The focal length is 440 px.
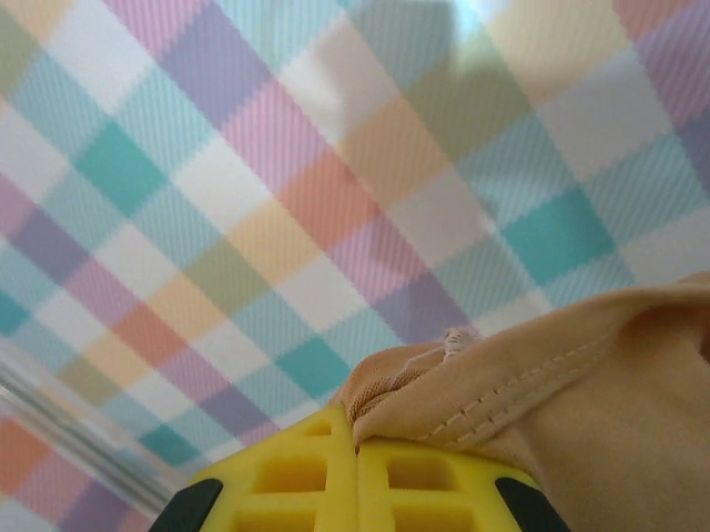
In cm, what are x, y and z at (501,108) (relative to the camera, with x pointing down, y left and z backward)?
(-15.0, -14.3, -40.7)

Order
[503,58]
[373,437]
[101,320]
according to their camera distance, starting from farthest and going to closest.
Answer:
[101,320] > [503,58] > [373,437]

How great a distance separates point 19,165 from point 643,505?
26.04 inches

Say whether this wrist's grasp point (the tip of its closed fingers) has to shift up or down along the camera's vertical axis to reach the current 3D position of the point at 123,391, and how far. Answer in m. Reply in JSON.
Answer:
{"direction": "down", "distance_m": 0.167}

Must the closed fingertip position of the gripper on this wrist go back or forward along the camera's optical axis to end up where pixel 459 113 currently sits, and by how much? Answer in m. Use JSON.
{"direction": "forward", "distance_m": 0.322}

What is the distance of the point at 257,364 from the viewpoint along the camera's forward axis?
61.9 cm

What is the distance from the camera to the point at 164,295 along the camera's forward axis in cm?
58.8

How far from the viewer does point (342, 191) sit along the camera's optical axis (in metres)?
0.473

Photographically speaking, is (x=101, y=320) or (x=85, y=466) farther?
(x=85, y=466)

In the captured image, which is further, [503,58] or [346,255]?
[346,255]

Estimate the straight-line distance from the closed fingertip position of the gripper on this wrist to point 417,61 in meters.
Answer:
0.386

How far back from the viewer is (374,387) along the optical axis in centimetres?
8.4

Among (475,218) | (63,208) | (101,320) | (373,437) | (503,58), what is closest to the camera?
(373,437)

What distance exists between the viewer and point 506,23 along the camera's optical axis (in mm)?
375

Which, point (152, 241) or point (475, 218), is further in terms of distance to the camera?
point (152, 241)

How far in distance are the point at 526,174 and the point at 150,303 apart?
50.1 cm

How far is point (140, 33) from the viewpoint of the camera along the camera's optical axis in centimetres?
43.0

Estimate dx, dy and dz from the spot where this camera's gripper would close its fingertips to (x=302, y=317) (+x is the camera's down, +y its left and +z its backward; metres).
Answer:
(0.030, 0.063, -0.473)

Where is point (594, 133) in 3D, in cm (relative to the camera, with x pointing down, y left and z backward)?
(-12.5, -22.8, -40.4)

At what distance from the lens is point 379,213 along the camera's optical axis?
1.568 feet

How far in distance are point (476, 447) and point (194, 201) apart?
1.607 ft

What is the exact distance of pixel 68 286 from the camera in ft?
2.002

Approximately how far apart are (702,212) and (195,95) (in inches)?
20.46

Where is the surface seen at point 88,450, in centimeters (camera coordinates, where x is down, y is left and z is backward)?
(32.4, 46.2, -76.3)

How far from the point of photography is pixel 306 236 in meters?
0.508

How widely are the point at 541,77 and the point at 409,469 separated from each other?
1.351 ft

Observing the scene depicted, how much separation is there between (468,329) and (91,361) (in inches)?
22.66
